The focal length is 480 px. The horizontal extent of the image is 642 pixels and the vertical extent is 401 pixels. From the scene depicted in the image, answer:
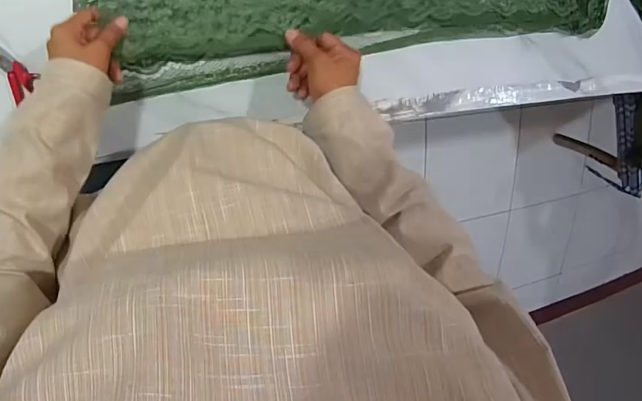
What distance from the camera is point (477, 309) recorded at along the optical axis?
367 millimetres

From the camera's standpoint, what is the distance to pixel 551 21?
1.962 ft

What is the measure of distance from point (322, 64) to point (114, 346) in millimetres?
345

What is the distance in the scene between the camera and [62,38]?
1.242 feet

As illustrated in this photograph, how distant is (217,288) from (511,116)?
144.7 centimetres

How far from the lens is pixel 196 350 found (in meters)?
0.20

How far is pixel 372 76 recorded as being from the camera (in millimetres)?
581

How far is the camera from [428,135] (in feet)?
4.85

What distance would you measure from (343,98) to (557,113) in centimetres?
141.0

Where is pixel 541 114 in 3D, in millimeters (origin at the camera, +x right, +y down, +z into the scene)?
(812, -288, 1564)

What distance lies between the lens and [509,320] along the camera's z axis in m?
0.34

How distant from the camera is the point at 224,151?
380 millimetres

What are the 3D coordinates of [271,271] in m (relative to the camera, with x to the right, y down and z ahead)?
(-0.024, 0.035, 0.235)

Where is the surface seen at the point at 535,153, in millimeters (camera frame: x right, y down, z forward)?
(813, -159, 1638)

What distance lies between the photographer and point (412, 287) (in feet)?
0.80

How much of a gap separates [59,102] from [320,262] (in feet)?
0.90

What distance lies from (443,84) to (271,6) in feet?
0.82
